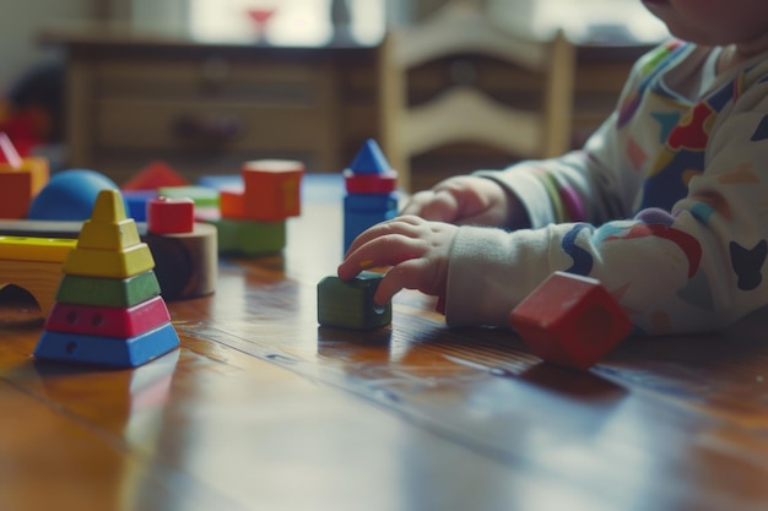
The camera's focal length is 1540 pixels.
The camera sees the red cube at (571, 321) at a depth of 78.3 cm.
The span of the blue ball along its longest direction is 6.4 cm.
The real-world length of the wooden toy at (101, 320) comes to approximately 8.9 cm.
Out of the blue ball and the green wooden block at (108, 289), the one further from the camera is the blue ball.
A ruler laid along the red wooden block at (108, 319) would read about 6.4 cm.
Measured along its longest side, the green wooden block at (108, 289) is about 5.2 cm.
